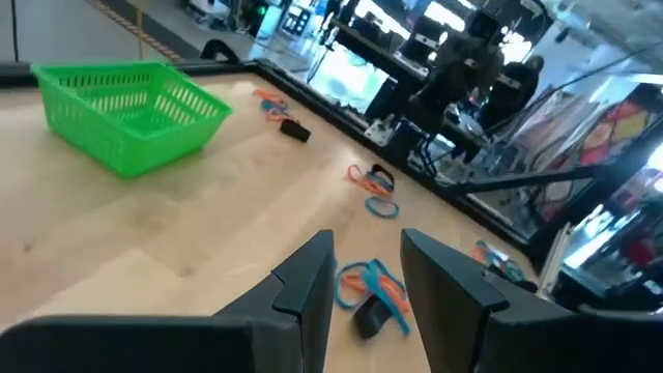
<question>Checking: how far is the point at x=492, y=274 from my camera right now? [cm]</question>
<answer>7.4cm</answer>
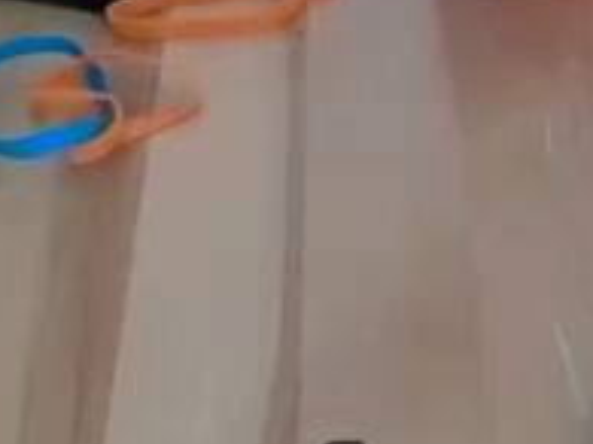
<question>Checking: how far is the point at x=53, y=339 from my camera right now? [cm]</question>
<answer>26.5cm</answer>
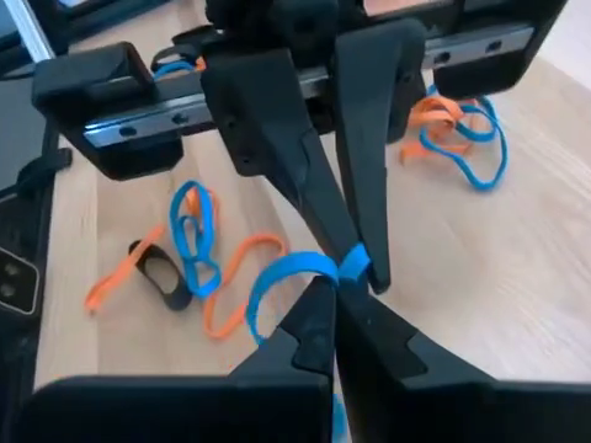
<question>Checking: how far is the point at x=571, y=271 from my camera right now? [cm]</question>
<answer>20.7cm</answer>
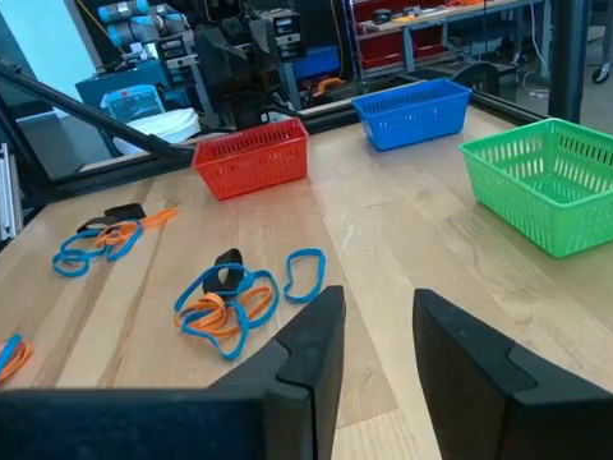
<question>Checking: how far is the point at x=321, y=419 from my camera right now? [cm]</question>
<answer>6.5cm</answer>
